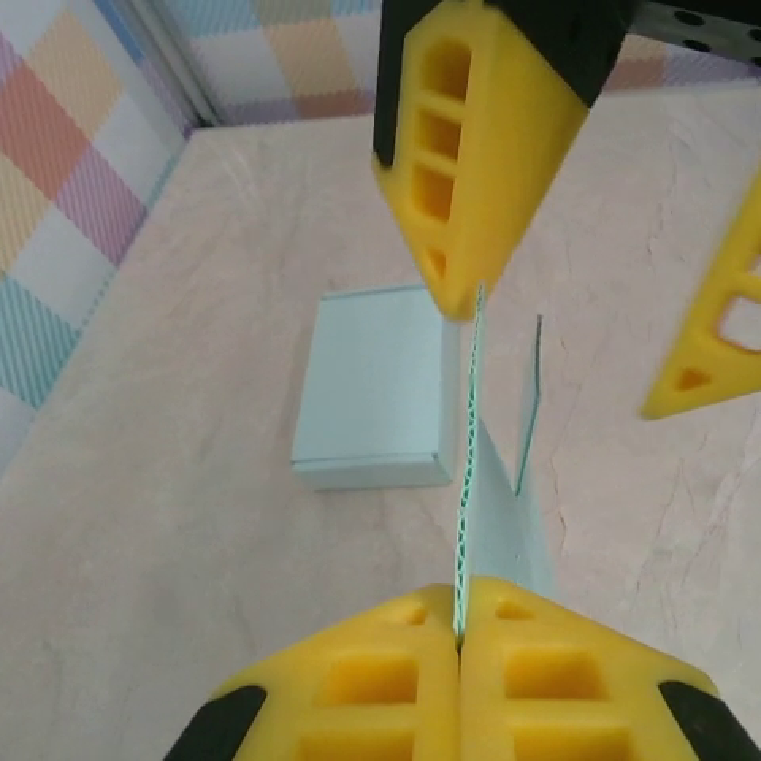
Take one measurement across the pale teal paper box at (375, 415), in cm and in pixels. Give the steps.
Real size ≈ 15.3 cm
Endpoints: (375, 290), (375, 487)
Apparent size = 487 - 290 = 197 px
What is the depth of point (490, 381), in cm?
47.4
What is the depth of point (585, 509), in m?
0.407
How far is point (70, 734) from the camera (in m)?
0.395
